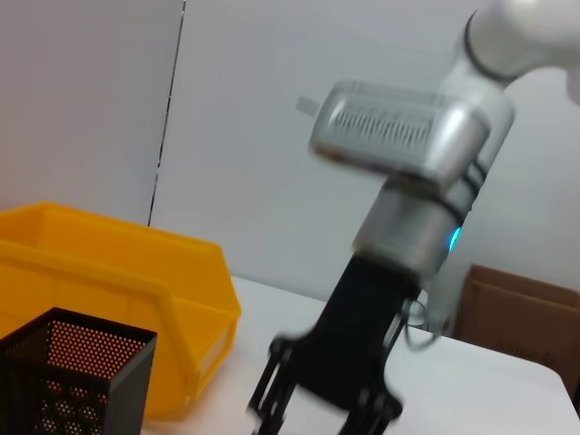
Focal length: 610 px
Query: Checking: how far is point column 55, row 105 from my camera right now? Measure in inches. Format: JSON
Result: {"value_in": 24.6}
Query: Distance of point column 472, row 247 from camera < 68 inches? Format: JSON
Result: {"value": false}
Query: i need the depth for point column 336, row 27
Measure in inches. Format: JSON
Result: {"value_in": 32.0}
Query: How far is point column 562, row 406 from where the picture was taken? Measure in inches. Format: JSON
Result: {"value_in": 26.8}
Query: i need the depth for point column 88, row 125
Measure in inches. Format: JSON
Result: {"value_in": 27.2}
